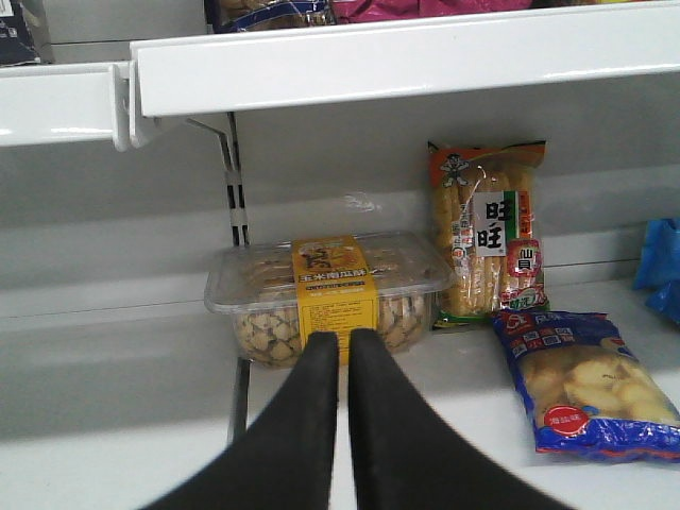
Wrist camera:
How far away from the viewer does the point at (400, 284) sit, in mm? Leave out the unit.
489

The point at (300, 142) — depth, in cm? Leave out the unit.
58.2

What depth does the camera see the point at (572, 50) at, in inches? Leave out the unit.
8.8

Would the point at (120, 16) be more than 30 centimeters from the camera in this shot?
Yes.

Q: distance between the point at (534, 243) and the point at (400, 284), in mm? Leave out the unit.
176

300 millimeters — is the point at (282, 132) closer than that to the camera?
No.

